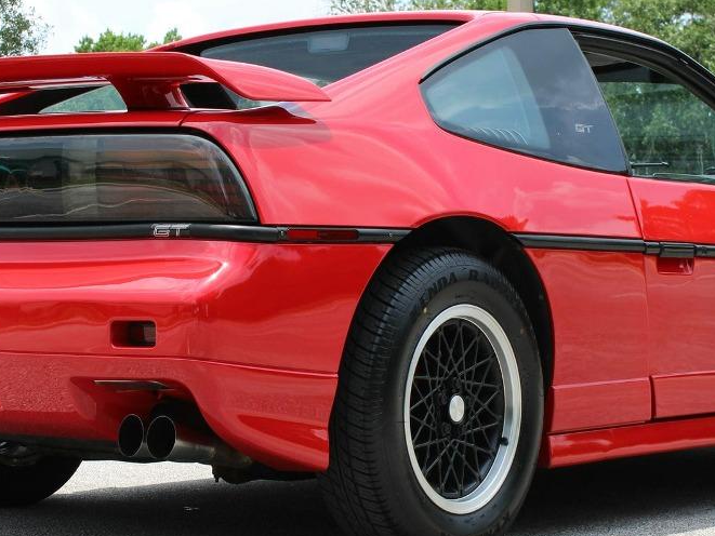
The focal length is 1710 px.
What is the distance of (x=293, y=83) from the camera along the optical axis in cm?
440

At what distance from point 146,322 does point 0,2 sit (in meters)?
30.1

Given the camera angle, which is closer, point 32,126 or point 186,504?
point 32,126

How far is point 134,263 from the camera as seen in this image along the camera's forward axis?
418cm

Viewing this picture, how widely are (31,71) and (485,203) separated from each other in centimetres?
126

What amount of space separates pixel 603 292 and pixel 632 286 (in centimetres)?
14

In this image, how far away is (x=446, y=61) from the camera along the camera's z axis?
4891 millimetres

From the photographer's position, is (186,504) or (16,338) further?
(186,504)

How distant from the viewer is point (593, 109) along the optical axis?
17.5 feet

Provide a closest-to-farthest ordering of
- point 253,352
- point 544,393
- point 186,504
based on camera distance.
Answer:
1. point 253,352
2. point 544,393
3. point 186,504

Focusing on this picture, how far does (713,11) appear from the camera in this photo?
63399 mm

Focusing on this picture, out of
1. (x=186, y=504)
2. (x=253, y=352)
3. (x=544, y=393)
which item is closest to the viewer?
(x=253, y=352)

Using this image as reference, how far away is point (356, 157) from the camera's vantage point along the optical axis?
4.42m

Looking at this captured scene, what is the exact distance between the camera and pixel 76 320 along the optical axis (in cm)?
418

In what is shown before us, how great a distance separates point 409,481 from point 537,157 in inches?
44.2

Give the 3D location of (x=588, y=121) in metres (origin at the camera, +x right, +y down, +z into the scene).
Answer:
(0.72, -0.45, 5.29)

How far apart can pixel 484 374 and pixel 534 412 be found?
0.21 meters

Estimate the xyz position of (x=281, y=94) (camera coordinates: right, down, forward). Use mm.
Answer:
(-191, -438, 4341)

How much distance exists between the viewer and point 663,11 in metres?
64.6

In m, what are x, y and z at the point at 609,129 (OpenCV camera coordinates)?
(0.79, -0.43, 5.34)

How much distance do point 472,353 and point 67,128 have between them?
1.25m

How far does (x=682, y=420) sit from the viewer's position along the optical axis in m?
5.43
